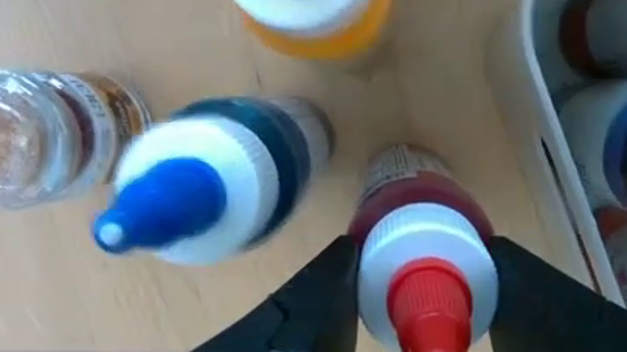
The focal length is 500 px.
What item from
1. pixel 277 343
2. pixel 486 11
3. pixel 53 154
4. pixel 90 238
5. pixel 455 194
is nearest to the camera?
pixel 277 343

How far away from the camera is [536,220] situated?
17.8 cm

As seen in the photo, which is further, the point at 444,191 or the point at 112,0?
the point at 112,0

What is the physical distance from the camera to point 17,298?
20.9cm

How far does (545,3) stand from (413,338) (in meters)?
0.134

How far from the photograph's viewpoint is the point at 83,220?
0.200 meters

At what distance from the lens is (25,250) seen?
20.5 cm

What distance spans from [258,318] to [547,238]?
145 millimetres

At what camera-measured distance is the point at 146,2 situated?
0.184 m

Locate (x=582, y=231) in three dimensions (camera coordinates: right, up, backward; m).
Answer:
(0.058, -0.012, -0.102)

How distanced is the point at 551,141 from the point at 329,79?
0.314 ft

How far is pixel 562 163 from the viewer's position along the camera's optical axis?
99mm

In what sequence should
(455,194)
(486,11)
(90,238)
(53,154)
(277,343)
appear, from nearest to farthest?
1. (277,343)
2. (455,194)
3. (53,154)
4. (486,11)
5. (90,238)

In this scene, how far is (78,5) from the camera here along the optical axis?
0.187 m

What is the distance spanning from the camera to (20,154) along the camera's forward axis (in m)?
0.139

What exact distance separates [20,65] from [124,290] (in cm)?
9.1

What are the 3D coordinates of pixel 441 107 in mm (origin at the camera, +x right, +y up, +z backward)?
(46, 25, -176)

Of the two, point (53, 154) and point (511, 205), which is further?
point (511, 205)

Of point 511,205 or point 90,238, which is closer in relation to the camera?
point 511,205

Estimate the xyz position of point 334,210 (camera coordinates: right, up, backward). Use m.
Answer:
(0.008, -0.013, -0.187)

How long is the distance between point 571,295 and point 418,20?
124mm

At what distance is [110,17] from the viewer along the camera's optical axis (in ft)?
0.611

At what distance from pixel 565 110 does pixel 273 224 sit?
0.096m
